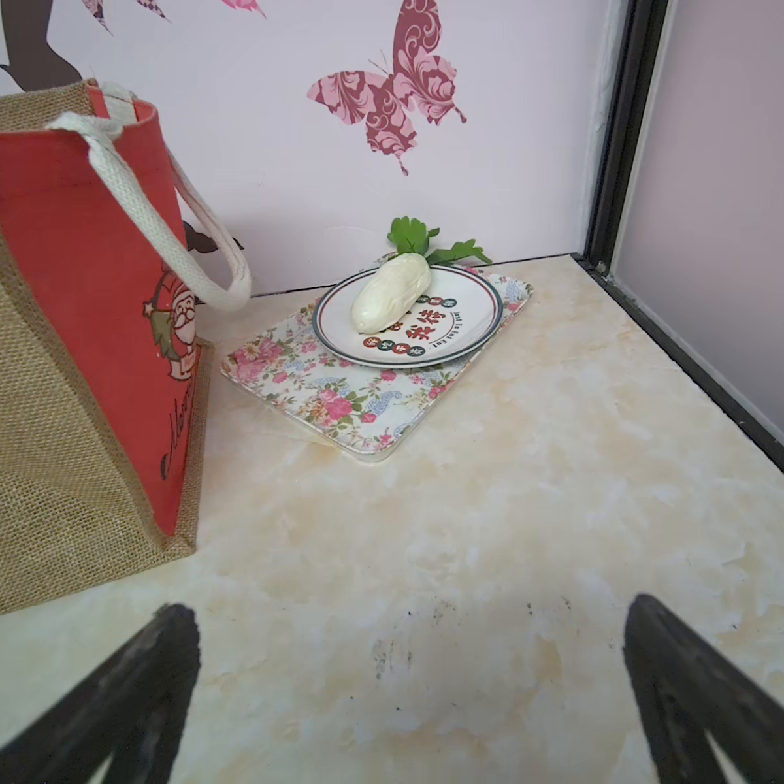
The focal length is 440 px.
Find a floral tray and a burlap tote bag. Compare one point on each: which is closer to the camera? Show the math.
Floral tray: at (359, 404), depth: about 39.8 cm
Burlap tote bag: at (6, 360), depth: about 21.3 cm
Depths: 21.3 < 39.8
Closer: burlap tote bag
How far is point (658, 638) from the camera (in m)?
0.084
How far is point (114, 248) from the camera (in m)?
0.244
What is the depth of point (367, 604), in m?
0.268
